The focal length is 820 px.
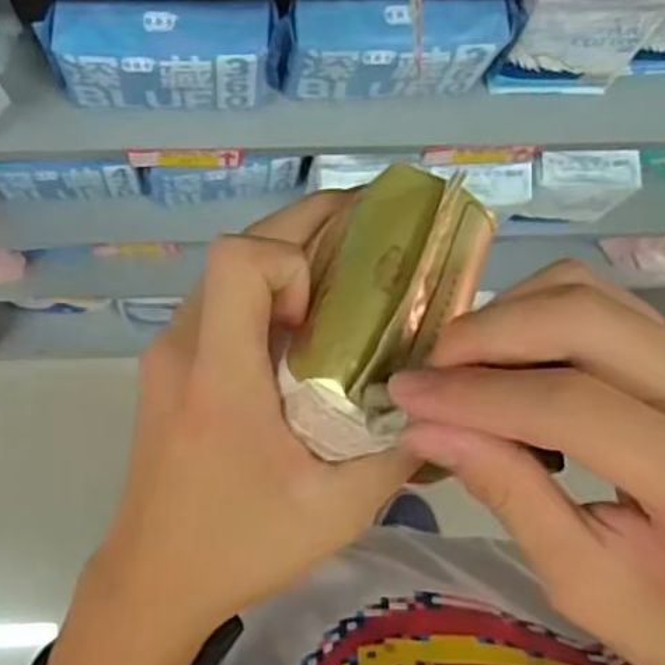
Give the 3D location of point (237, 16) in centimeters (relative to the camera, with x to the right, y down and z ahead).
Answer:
(-6.7, -21.8, 54.8)

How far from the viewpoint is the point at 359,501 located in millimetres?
290

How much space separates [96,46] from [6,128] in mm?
123

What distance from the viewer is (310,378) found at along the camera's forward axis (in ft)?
0.823

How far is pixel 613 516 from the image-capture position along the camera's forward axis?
0.240 metres

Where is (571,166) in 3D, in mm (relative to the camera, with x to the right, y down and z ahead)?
(220, -158, 789)

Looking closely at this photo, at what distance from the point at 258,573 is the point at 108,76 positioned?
390mm

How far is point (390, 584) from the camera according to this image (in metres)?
0.427

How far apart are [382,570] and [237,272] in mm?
243

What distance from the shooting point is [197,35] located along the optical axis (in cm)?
54.3

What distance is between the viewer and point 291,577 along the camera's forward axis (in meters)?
0.293

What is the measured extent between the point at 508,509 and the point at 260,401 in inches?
3.19

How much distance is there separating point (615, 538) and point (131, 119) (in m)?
0.535

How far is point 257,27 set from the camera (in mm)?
547

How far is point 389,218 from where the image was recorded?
10.87 inches

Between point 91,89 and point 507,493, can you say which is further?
point 91,89

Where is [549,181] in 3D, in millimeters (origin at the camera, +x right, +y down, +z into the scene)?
(197, -143, 781)

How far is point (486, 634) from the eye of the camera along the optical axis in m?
0.392

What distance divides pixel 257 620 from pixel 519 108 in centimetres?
60.3
